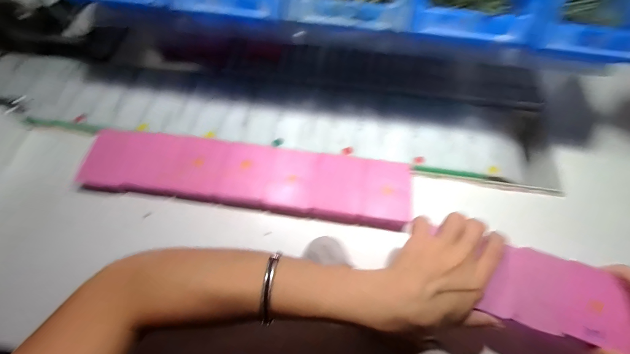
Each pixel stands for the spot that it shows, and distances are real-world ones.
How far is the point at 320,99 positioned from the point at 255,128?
0.356 ft

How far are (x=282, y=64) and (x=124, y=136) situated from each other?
24.8 centimetres

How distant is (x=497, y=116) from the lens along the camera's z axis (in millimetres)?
404

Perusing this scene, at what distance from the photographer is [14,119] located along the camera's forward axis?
397 mm

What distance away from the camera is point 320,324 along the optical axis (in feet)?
1.00

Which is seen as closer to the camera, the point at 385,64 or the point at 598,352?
the point at 598,352

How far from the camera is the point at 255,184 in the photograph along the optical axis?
0.35m

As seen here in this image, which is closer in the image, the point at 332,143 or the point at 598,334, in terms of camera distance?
the point at 598,334

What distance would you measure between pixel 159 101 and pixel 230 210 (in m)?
0.20

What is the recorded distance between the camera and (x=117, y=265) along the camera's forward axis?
0.21m

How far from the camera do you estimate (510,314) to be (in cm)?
25.5

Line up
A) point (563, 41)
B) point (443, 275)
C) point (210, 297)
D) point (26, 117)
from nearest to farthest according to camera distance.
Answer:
point (210, 297), point (443, 275), point (563, 41), point (26, 117)

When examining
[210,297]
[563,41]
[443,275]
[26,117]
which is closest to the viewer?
[210,297]

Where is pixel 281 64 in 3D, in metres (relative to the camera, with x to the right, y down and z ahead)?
(-0.054, -0.180, 0.453)

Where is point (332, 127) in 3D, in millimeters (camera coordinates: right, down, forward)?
(24, -69, 396)

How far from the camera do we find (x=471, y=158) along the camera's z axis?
0.37 m

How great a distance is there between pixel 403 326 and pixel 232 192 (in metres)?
0.23

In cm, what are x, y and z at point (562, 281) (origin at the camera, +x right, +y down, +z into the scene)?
(23.3, 9.8, 26.7)

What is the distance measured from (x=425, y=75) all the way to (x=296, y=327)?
0.40 meters

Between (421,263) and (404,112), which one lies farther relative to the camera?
(404,112)

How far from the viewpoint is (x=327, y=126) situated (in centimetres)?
39.6

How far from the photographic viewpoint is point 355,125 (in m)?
0.40

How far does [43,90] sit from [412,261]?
1.878 feet
